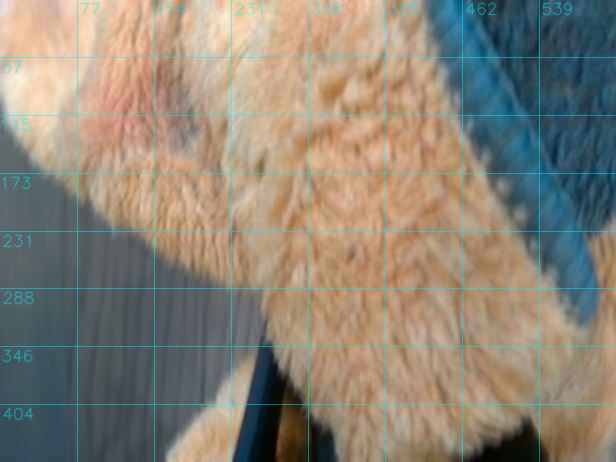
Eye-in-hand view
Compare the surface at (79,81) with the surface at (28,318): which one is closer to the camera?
Pretty sure it's the surface at (79,81).
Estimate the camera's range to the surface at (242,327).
438 millimetres.
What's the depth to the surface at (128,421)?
457 millimetres.
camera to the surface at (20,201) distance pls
The camera is 417 millimetres from the surface at (20,201).
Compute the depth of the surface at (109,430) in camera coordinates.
That's 460 millimetres.
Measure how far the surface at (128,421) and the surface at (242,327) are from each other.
It's about 93 millimetres.
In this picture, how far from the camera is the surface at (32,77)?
I'd estimate 136 millimetres.
